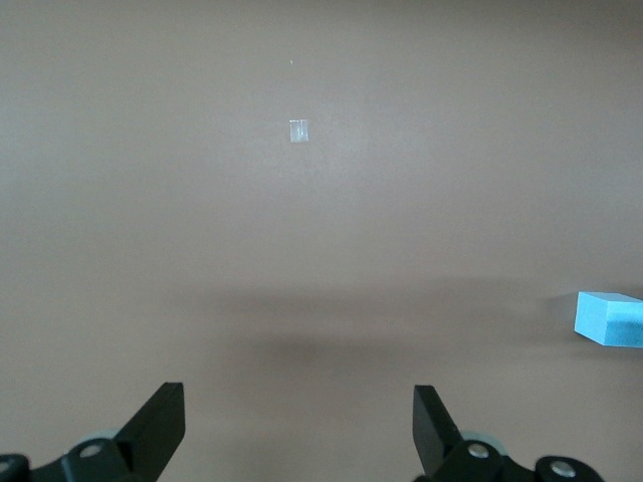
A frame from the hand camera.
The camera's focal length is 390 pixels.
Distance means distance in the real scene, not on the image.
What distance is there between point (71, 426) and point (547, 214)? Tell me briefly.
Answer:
Best guess: 733 mm.
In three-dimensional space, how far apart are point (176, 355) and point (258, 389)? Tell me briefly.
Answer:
Estimated: 125 mm.
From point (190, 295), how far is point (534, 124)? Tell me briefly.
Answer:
~516 mm
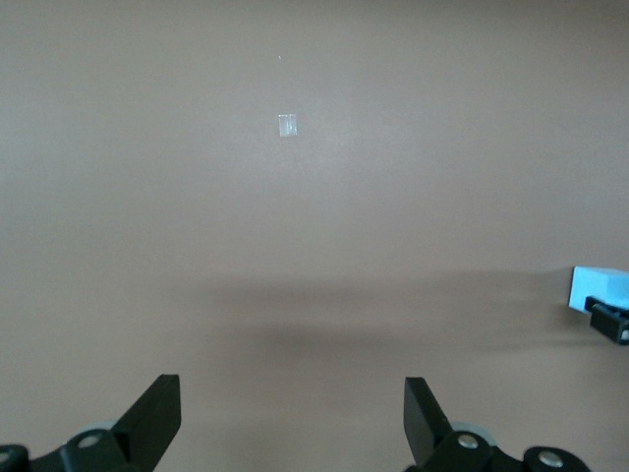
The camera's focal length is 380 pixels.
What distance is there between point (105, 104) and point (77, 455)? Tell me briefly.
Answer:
Best guess: 541 mm.
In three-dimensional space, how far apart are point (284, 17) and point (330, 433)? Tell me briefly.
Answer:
Estimated: 594 mm.
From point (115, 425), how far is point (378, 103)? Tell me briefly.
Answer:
~490 mm
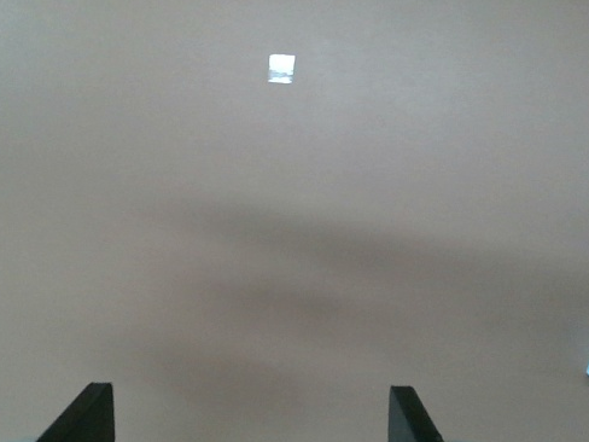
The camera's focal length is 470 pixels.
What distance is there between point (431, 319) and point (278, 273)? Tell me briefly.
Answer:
Best guess: 182 mm.
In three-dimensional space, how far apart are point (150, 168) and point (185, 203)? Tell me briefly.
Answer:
Estimated: 55 mm.
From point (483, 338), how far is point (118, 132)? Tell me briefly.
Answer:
~473 mm
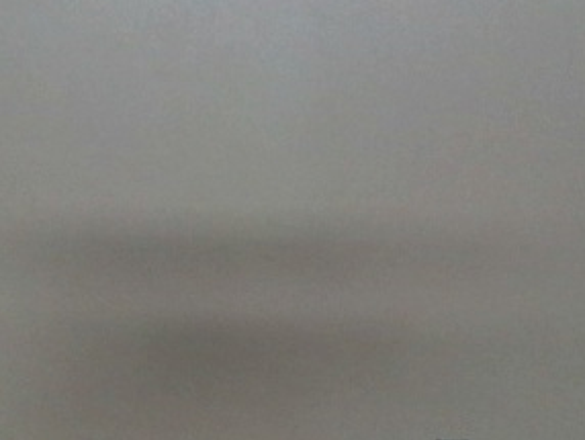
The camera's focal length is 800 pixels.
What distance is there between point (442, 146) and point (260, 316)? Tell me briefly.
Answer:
Best guess: 177 mm.
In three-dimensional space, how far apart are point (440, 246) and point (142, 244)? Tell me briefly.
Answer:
Estimated: 213 mm.
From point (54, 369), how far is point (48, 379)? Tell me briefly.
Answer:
~10 mm
